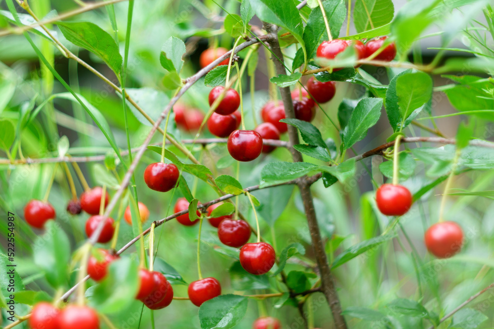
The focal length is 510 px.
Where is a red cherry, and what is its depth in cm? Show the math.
Location: (393, 200)
Endpoints: (375, 195), (411, 204)
Span in pixels = √((411 - 375)² + (204 - 195)²) = 37 px
Real span ≈ 1.9 cm
Depth = focal length × real span / span in pixels = 510 × 1.9 / 37 = 26.2 cm
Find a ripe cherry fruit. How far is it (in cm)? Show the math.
Location: (444, 239)
Endpoints: (426, 246), (462, 231)
Span in pixels = √((462 - 426)² + (246 - 231)²) = 39 px
Real span ≈ 2.0 cm
Depth = focal length × real span / span in pixels = 510 × 2.0 / 39 = 26.2 cm
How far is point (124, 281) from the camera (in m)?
0.208
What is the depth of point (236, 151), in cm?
33.2
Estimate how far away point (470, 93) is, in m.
0.389
